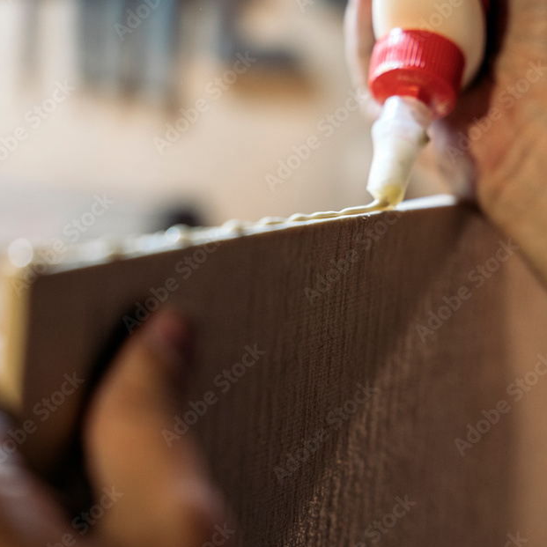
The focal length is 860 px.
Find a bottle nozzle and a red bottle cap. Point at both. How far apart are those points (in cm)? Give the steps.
Bottle nozzle: pixel (396, 147), depth ≈ 25.1 cm
Red bottle cap: pixel (417, 69), depth ≈ 25.5 cm
Difference across the image ≈ 2.5 cm
Depth difference = 25.5 − 25.1 = 0.4 cm
Total distance = √(difference across the image² + depth difference²) = √(2.5² + 0.4²) = 2.5 cm
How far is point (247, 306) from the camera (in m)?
0.196
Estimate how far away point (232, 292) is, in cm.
19.2
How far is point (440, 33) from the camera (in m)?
0.260
